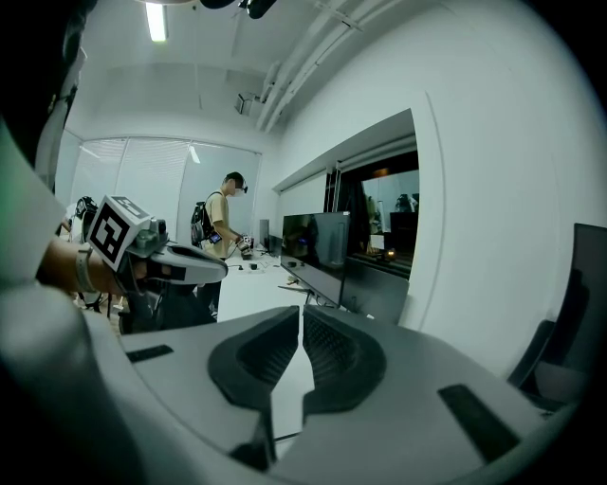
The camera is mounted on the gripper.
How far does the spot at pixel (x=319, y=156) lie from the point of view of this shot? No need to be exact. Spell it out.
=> One thousand one hundred twenty-three millimetres.
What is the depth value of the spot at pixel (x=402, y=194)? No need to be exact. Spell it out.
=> Seven hundred fifty-eight millimetres.
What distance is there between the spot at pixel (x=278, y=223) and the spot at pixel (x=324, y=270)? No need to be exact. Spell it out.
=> One thousand eight hundred nine millimetres.
